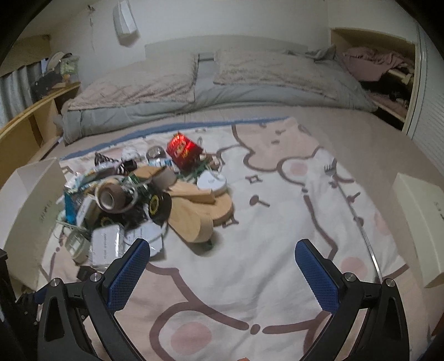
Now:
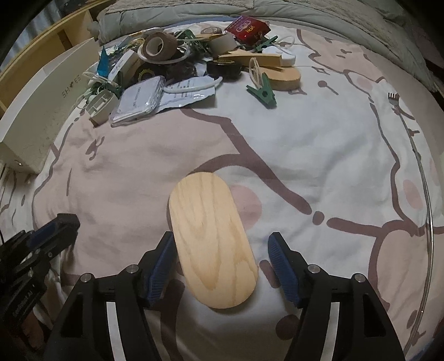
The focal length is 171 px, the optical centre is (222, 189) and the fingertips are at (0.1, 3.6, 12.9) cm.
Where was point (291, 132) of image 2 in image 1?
[224, 273]
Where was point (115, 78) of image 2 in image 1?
[82, 223]
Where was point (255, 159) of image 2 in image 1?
[199, 303]
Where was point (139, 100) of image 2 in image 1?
[108, 250]
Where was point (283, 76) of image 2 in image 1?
[215, 214]
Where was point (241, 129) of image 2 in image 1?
[186, 279]
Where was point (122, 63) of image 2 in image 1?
[85, 209]
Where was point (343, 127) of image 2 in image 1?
[272, 246]
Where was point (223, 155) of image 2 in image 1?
[176, 304]
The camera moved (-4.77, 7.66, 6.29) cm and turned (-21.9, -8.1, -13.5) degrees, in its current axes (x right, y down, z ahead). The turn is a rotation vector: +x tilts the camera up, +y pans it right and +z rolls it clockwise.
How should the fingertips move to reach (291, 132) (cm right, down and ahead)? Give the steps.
Same point in image 1: (224, 273)
Lens distortion: too large to triangulate
Estimated depth ~ 14.3 cm
Right of the camera ~ 6.4 cm
Down from the camera ~ -5.3 cm
Offset = (right, down, depth) - fingertips = (6.4, -5.3, 14.3) - (0.1, 3.6, 12.9) = (6.3, -8.9, 1.4) cm
If I closed now, would that point be between the fingertips? no
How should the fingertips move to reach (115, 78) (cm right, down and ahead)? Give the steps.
Same point in image 1: (82, 223)
Lens distortion: too large to triangulate
Estimated depth ~ 16.5 cm
Right of the camera ~ -15.0 cm
Down from the camera ~ -15.5 cm
Offset = (right, down, depth) - fingertips = (-15.0, -15.5, 16.5) - (0.1, 3.6, 12.9) = (-15.1, -19.1, 3.6) cm
If I closed now, would that point be between the fingertips? no
